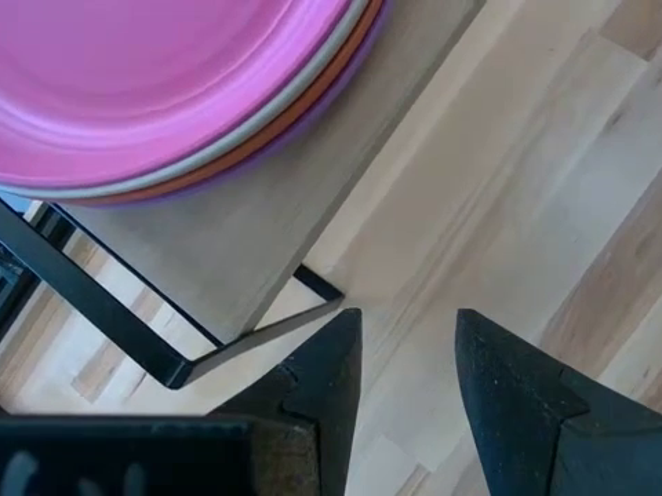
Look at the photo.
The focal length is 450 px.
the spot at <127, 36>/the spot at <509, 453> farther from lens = spot at <127, 36>
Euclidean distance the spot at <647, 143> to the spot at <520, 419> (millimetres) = 273
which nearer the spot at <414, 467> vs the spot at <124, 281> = spot at <414, 467>
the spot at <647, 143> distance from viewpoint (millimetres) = 262
